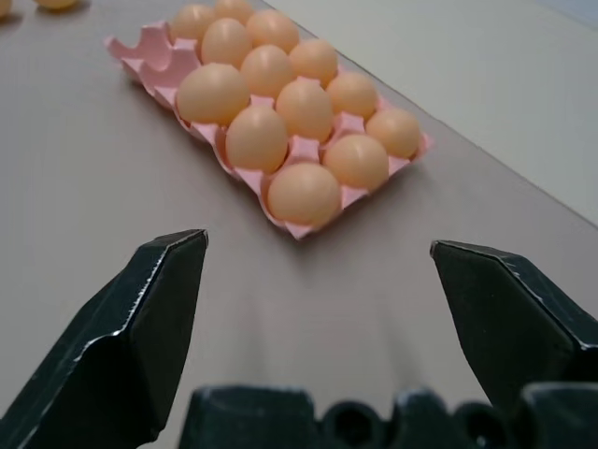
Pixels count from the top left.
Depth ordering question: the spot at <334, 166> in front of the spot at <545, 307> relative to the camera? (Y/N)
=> N
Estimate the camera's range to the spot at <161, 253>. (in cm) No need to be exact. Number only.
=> 7
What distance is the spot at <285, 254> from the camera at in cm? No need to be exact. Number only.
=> 21
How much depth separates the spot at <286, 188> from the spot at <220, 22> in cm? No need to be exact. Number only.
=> 7
